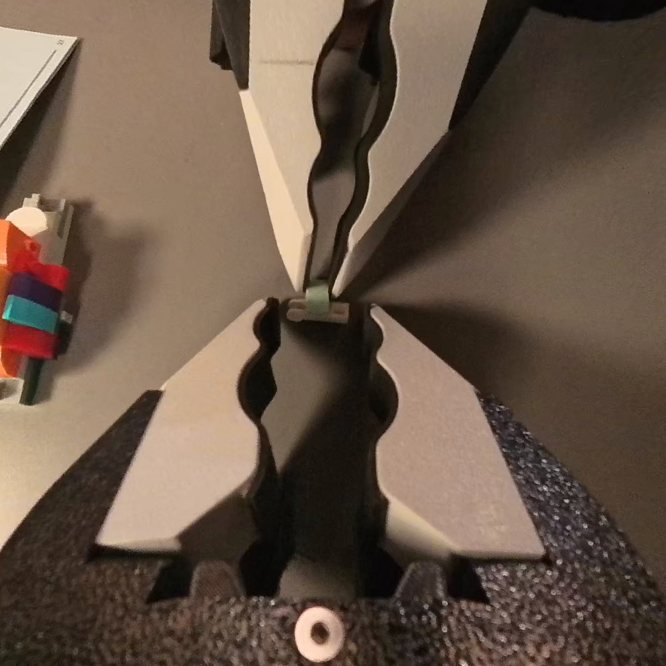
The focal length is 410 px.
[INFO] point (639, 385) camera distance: 15 centimeters
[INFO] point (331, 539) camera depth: 13 centimeters
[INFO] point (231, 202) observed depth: 17 centimeters
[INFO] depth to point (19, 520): 13 centimeters
